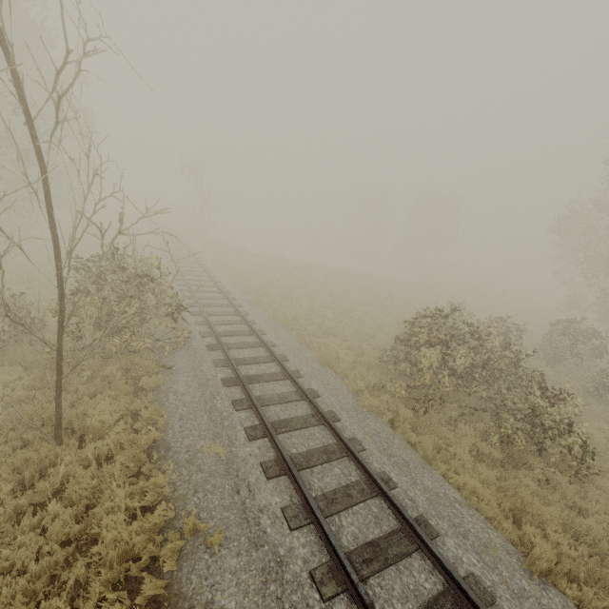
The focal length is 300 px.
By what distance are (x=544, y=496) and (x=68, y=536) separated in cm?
970

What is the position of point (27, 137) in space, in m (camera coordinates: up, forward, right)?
(7.54, 13.75, -12.53)

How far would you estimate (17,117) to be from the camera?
2034 cm

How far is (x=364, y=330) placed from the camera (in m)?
15.9

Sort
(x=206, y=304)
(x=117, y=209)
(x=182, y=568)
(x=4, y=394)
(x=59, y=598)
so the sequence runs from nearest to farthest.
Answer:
1. (x=59, y=598)
2. (x=182, y=568)
3. (x=4, y=394)
4. (x=206, y=304)
5. (x=117, y=209)

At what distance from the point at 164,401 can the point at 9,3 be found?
733 centimetres

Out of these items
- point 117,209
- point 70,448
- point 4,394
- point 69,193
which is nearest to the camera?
point 70,448

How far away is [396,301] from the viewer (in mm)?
22859

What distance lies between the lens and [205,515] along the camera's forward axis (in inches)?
203

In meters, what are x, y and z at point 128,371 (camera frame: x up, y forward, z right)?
(-2.02, 9.16, -5.28)

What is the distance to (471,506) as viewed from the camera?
6484mm

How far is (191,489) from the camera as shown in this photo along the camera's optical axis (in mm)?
5547

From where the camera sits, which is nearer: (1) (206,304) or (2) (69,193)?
(1) (206,304)

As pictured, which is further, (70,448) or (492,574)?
(70,448)

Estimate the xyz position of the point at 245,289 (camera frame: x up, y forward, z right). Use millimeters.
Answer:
(853, 17609, -3439)

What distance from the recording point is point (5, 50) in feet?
13.1

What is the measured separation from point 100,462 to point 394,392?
326 inches

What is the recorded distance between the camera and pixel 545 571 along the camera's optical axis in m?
5.33

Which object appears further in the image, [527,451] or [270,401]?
[527,451]

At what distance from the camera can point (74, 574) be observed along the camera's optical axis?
4500 millimetres
